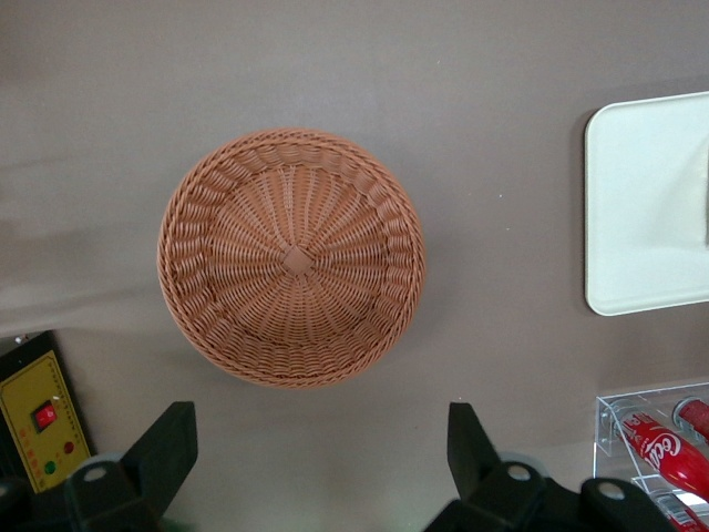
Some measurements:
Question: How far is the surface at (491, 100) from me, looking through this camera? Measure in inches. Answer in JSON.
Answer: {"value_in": 19.7}

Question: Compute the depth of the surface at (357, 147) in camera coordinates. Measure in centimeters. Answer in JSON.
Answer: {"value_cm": 45.1}

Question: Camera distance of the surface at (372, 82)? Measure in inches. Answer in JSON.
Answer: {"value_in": 19.2}

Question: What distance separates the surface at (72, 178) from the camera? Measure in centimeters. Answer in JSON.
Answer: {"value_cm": 49.1}

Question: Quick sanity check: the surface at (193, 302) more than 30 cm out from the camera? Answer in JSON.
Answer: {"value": true}

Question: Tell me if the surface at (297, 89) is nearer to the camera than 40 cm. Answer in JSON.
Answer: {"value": false}

